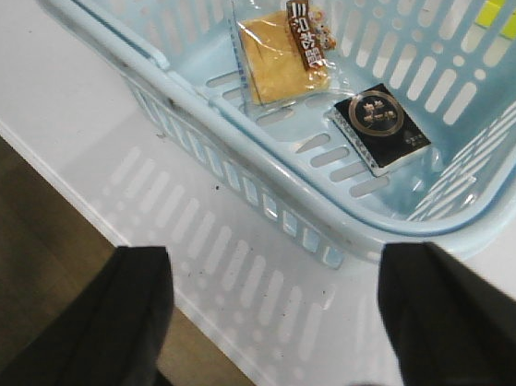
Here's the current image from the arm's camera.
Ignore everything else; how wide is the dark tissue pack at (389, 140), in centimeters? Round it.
7 cm.
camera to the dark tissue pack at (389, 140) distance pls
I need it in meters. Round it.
0.39 m.
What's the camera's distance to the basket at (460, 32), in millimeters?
339 mm.
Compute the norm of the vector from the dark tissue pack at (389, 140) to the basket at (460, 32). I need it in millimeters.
101 mm.
